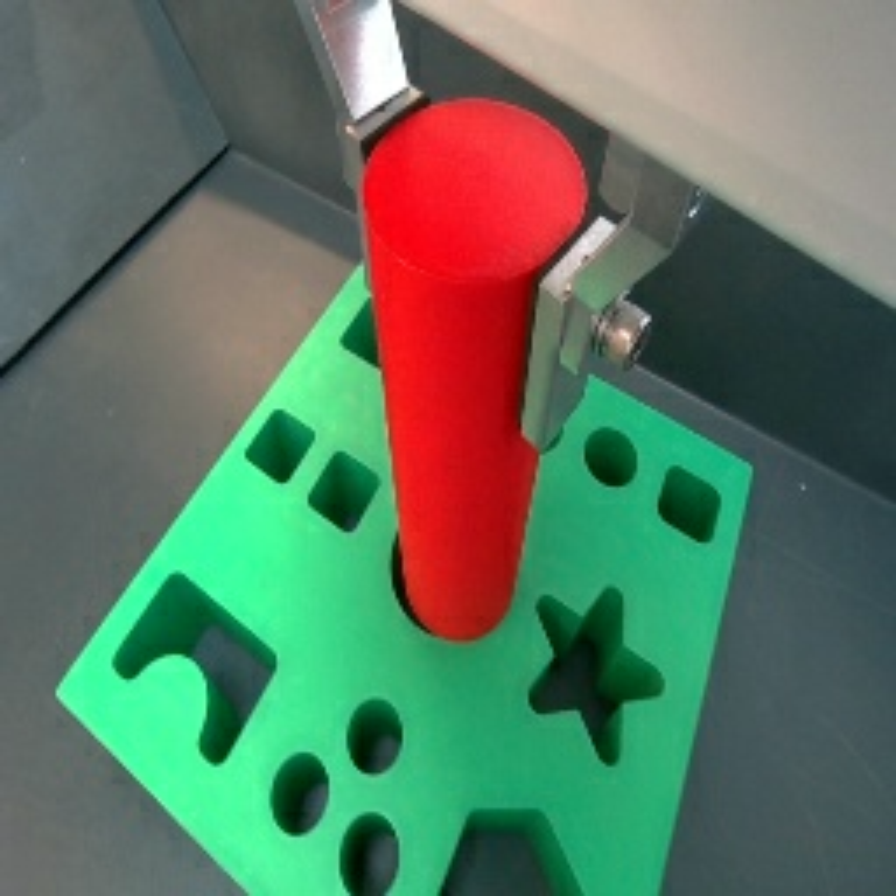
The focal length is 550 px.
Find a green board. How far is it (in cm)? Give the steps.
Position in the image: (309, 771)
Opposite edges: (176, 525), (687, 754)
Size in pixels = sqrt((687 - 176)**2 + (754 - 525)**2) = 560 px
True size ~ 22.9 cm
Distance = focal length * true size / size in pixels = 550 * 22.9 / 560 = 22.5 cm
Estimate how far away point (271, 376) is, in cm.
35.0
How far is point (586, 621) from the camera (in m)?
0.258
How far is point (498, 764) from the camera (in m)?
0.208
